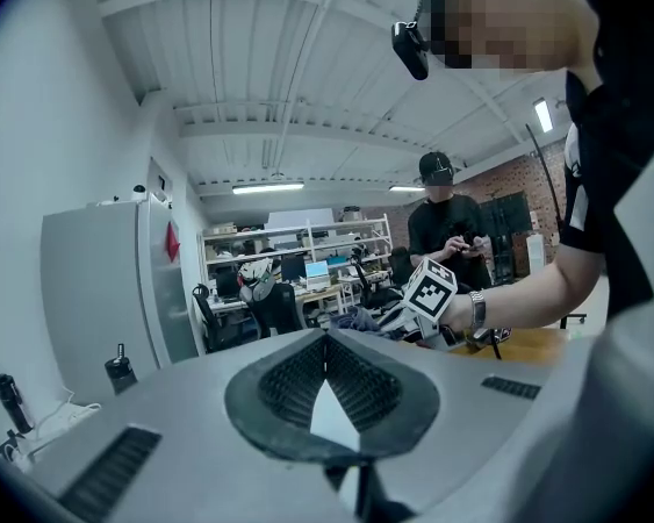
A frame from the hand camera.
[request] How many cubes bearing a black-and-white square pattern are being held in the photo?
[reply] One cube
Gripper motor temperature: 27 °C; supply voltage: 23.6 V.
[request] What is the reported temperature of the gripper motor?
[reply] 27 °C
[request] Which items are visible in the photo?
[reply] The view includes two people, a patterned cube, a wristwatch, a tall grey cabinet, white shelving, desks, office chairs, a laptop and ceiling lights.
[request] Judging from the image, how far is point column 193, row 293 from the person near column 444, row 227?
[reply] 236 centimetres
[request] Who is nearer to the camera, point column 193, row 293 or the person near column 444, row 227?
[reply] the person near column 444, row 227
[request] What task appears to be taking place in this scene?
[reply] A person appears to be presenting a patterned marker cube to the gripper, possibly for a grasping test or handover.
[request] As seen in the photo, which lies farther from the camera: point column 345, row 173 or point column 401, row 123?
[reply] point column 345, row 173
